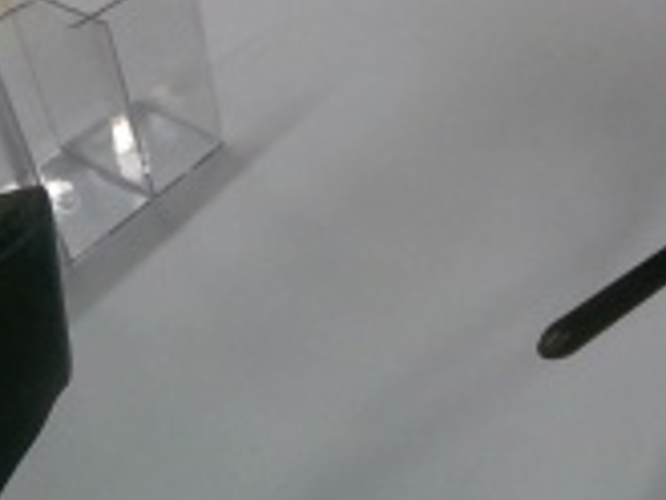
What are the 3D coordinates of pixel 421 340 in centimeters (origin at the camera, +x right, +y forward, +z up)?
(2.9, 28.7, -2.9)

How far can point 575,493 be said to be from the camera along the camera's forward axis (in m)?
0.25

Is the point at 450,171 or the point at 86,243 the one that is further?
the point at 450,171

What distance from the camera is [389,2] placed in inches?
17.08

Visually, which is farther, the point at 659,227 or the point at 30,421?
the point at 659,227

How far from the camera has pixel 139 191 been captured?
1.093 ft

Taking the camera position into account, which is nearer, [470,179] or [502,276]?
[502,276]

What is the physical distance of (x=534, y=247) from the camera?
0.31 m

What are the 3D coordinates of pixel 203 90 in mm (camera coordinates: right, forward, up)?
(-49, 338, 62)

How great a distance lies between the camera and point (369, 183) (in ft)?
1.12

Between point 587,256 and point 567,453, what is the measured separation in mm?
80

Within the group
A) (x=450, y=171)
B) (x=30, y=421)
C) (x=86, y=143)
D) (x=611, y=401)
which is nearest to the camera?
(x=30, y=421)

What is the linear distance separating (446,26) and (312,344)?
19.8cm

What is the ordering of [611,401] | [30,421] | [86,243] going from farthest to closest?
1. [86,243]
2. [611,401]
3. [30,421]

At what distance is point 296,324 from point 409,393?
46 millimetres

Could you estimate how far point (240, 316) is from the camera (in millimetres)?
301

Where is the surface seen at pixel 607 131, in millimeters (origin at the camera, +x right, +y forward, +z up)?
(114, 352, 49)

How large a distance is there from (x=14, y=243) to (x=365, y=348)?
211 mm

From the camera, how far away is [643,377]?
27.0cm

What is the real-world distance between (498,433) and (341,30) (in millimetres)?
229

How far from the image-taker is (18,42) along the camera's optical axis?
260 millimetres

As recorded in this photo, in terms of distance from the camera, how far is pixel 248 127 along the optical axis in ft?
1.22

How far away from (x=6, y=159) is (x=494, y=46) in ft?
0.74
